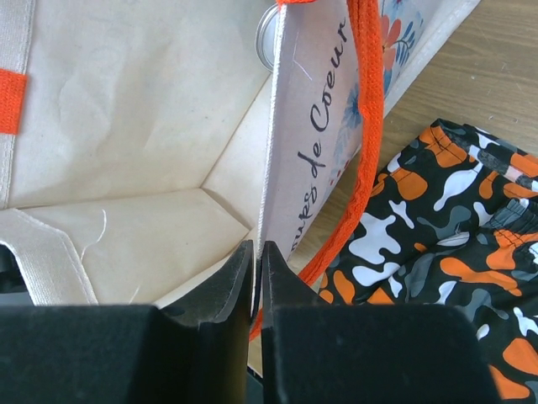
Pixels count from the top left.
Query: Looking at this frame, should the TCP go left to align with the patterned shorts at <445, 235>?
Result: No
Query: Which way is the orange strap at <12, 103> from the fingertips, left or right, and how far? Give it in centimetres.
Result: Left: 14.3 cm
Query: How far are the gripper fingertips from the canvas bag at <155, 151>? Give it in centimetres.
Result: Roughly 18.6 cm
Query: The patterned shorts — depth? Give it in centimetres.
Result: Roughly 28.0 cm
